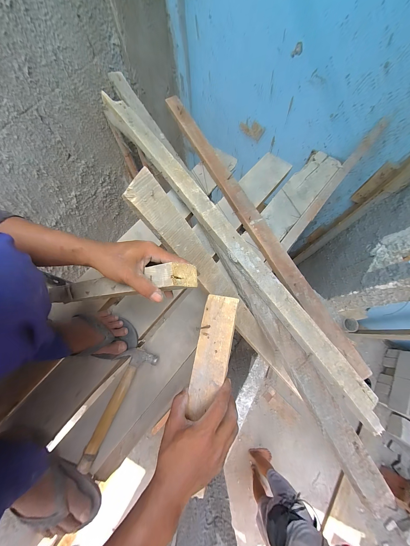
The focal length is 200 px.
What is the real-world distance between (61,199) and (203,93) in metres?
0.928

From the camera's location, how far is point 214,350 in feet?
1.133

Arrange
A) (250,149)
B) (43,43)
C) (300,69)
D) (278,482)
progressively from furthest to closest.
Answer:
(278,482) > (250,149) > (300,69) > (43,43)

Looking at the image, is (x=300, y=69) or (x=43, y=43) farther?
(x=300, y=69)

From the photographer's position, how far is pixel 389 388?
1.947 m

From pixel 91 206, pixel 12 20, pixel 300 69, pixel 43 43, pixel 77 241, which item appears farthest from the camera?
pixel 91 206

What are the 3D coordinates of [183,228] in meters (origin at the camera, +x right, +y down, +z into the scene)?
(-0.039, -0.082, 0.366)

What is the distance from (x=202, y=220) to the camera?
562mm

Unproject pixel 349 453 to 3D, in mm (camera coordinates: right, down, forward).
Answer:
(302, 379, 418)

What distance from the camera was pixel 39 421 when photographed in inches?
17.45

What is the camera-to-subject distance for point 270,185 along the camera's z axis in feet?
2.227

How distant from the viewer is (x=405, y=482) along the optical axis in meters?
1.632

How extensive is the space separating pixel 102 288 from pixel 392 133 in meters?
1.206

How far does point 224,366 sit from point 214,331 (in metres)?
0.059

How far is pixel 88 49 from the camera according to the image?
687 mm

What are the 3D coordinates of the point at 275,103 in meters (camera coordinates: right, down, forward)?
(0.332, -0.797, 0.937)

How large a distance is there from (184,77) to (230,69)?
274mm

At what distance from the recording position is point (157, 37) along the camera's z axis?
2.799ft

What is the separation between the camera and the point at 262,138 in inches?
43.09

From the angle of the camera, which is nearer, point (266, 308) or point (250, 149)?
point (266, 308)

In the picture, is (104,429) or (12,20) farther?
(12,20)

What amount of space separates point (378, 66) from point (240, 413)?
5.695 ft

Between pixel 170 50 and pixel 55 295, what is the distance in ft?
3.975
